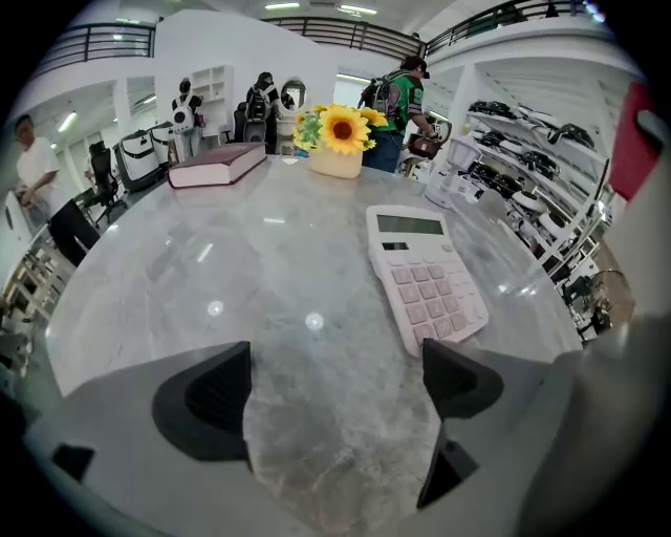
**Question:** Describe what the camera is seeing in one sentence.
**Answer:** A gripper's two black-tipped jaws are over a grey marbled table with a calculator, a dark red book and a pot of sunflowers, with several people and storage racks in the background.

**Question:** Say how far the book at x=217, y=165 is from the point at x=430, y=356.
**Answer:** Approx. 37.9 cm

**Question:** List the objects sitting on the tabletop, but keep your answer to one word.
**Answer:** Assorted

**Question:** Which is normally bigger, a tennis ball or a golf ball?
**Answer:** A tennis ball is bigger than a golf ball.

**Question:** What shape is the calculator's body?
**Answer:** It's a rectangle with rounded corners.

